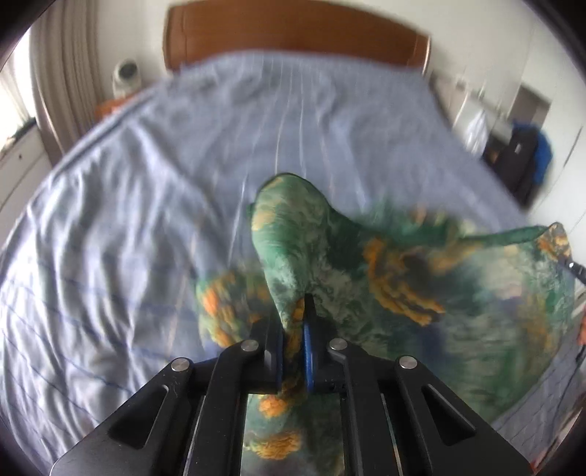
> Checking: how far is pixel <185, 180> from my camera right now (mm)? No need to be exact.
About 324 millimetres
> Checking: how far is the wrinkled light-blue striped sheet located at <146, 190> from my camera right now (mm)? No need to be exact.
About 308 millimetres
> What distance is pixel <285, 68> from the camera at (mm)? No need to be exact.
About 884 millimetres
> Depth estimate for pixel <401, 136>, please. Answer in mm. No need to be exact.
About 599 millimetres
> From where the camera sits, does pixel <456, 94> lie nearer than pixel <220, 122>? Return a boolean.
False
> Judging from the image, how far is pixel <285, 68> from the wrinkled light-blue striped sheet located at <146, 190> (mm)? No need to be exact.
About 995 millimetres
